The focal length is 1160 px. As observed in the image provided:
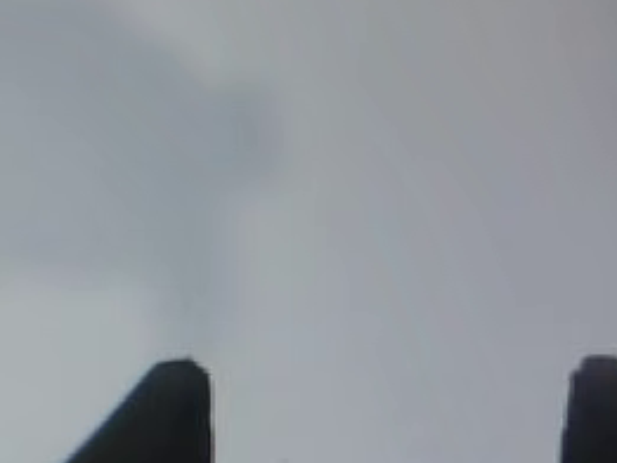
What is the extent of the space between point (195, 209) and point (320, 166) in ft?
0.094

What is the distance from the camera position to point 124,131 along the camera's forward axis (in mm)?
253

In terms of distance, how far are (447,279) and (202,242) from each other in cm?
5.4

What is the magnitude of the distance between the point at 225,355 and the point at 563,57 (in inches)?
3.89

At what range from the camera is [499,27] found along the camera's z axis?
0.251 meters

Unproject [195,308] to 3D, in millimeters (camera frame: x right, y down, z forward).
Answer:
(-25, 17, 257)

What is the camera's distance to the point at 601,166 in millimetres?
254

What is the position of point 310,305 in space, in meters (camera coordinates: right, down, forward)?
(0.001, 0.016, 0.257)

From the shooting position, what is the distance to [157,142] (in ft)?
0.831

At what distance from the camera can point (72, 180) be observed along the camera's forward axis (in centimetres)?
25.4

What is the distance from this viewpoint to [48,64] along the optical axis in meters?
0.252

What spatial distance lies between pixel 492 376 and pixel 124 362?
8.1cm

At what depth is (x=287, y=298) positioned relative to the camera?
257 mm

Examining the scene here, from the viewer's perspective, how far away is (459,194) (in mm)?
254

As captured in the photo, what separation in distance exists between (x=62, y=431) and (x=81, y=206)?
49 mm

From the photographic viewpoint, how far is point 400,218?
25.5 centimetres

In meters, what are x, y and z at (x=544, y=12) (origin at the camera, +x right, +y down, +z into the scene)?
(0.052, -0.048, 0.251)

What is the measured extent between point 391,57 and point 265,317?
0.207 feet
